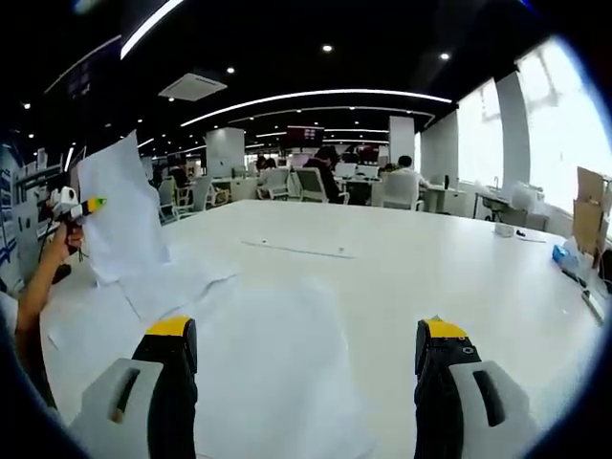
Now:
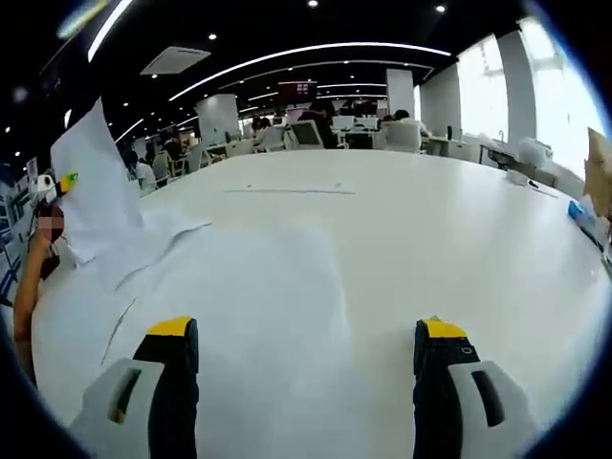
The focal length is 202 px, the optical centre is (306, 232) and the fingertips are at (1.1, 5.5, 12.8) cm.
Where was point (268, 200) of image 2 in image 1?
[285, 259]
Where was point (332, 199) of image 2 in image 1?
[337, 263]
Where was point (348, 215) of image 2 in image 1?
[352, 279]
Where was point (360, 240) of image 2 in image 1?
[361, 301]
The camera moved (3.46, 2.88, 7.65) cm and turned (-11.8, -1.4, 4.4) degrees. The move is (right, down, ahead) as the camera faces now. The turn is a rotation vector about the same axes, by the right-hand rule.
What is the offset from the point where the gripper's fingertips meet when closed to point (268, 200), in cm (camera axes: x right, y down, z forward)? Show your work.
Same point in image 1: (285, 259)
Lens distortion: small
With the camera's turn undone = (285, 259) rotated by (11.8, 1.4, -4.4) degrees = (291, 219)
Disparity in x = 291 − 268 = 23 px
Pixels from centre = 291 − 306 = -15 px
Depth = (focal length × move right − pixels from centre × move ahead) / disparity = (202 × 3.46 − (-15) × 7.65) / 23 = (698.92 − (-114.75)) / 23 = 813.67 / 23 = 35.4 cm
Right of the camera ≈ -6.8 cm
Down from the camera ≈ -5.7 cm
Offset = (right, down, depth) − fingertips = (-6.8, -5.7, 35.4) − (1.1, 5.5, 12.8) = (-7.9, -11.2, 22.6) cm
Would closing now pinch that exact spot? no
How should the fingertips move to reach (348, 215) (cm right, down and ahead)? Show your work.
Same point in image 1: (352, 279)
Lens distortion: too large to triangulate
Estimated depth ≈ 26.8 cm
Right of the camera = (x − centre x) × depth / focal length = (348 − 306) × 26.8 / 202 = 5.6 cm
Down from the camera = (y − centre y) × depth / focal length = (215 − 232) × 26.8 / 202 = -2.3 cm
Offset = (right, down, depth) − fingertips = (5.6, -2.3, 26.8) − (1.1, 5.5, 12.8) = (4.5, -7.8, 14.0) cm
Would closing now pinch that exact spot? no
